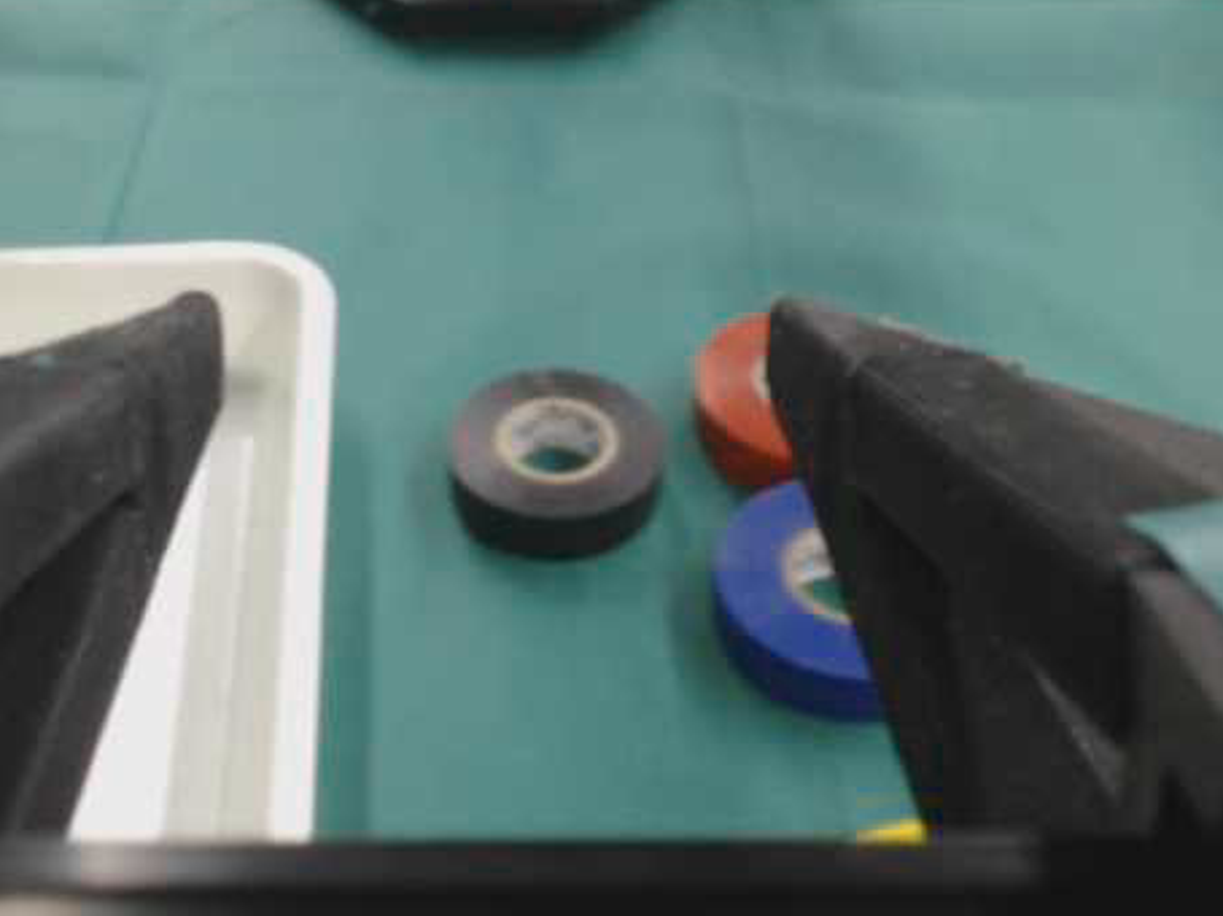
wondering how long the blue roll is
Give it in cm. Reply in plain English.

6.4 cm or so.

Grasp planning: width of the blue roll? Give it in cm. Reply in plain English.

I'd estimate 3.0 cm.

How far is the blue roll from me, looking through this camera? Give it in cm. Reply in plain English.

46.4 cm from the camera.

